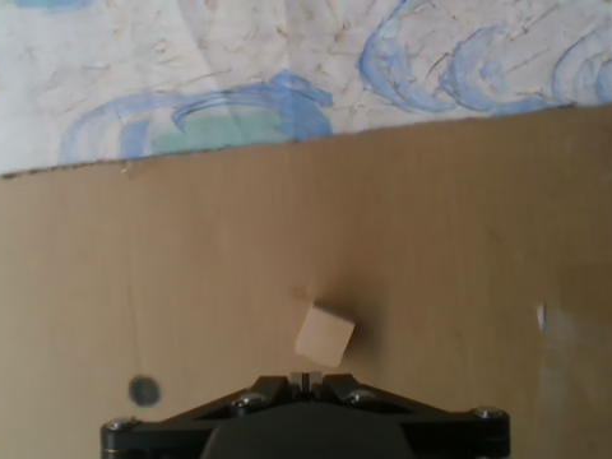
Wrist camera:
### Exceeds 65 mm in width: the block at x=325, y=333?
No.

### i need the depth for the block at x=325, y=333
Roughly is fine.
About 37 cm.

